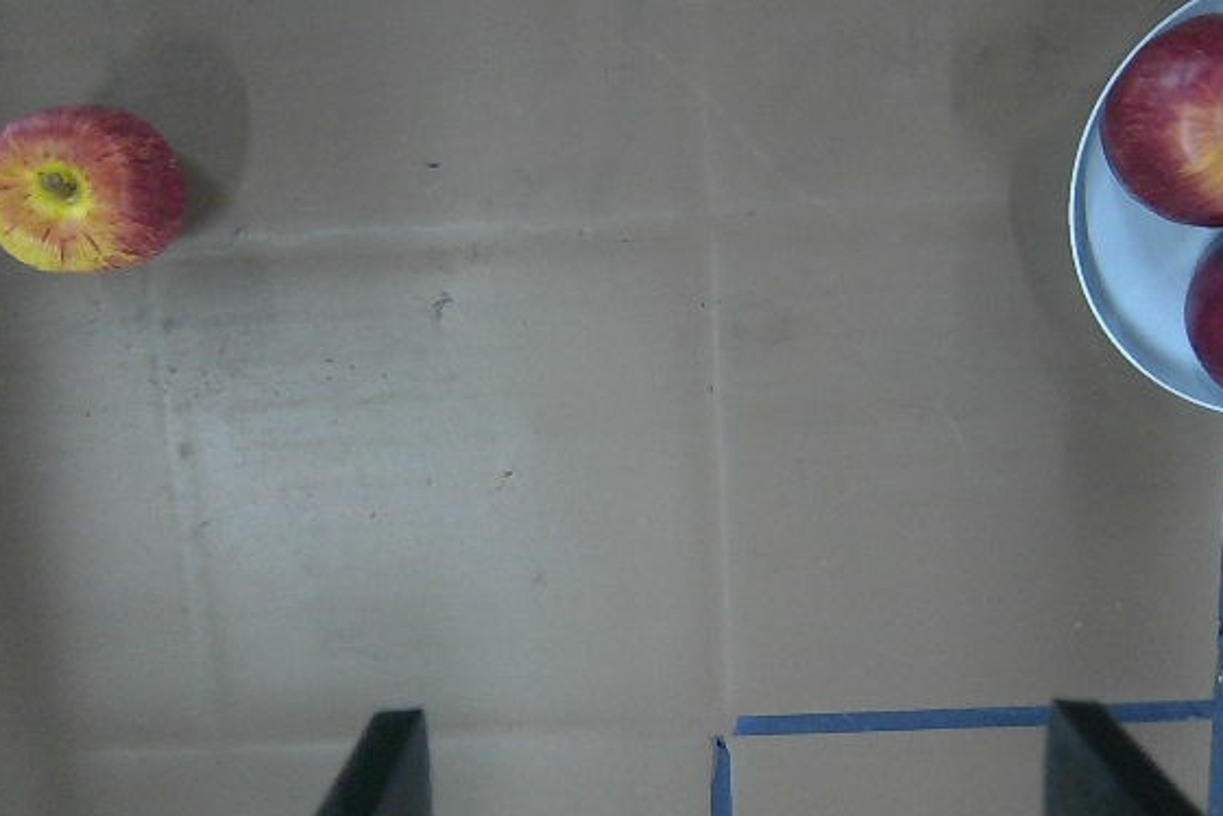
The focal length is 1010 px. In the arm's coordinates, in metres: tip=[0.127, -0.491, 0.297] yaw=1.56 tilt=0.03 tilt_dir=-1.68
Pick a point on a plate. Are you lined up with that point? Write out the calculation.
Plate: pixel (1134, 256)
Going straight down, the gripper lands at: (705, 428)
Error right in the image ~ 0.181 m
Error up in the image ~ 0.073 m
Image right, in the arm's axes = (cos(yaw), sin(yaw)) = (cos(1.56), sin(1.56)) = (0.011, 1.000)
Image up, in the arm's axes = (-sin(yaw), cos(yaw)) = (-1.000, 0.011)
Move = error right * image right + error up * image up = 0.181 * (0.011, 1.000) + 0.073 * (-1.000, 0.011) = (-0.071, 0.182) m
Target = tip + move = (0.127, -0.491) + (-0.071, 0.182) = (0.056, -0.309) m
Distance to move = sqrt((-0.071)**2 + 0.182**2) = 0.195 m
Lined up (within 0.02 m)? 0.195 >= 0.02, so no
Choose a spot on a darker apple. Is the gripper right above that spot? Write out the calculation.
Darker apple: pixel (1221, 114)
Going straight down, the gripper lands at: (705, 428)
Error right in the image ~ 0.184 m
Error up in the image ~ 0.123 m
Image right, in the arm's axes = (cos(yaw), sin(yaw)) = (cos(1.56), sin(1.56)) = (0.011, 1.000)
Image up, in the arm's axes = (-sin(yaw), cos(yaw)) = (-1.000, 0.011)
Move = error right * image right + error up * image up = 0.184 * (0.011, 1.000) + 0.123 * (-1.000, 0.011) = (-0.121, 0.185) m
Target = tip + move = (0.127, -0.491) + (-0.121, 0.185) = (0.006, -0.306) m
Distance to move = sqrt((-0.121)**2 + 0.185**2) = 0.221 m
Lined up (within 0.02 m)? 0.221 >= 0.02, so no
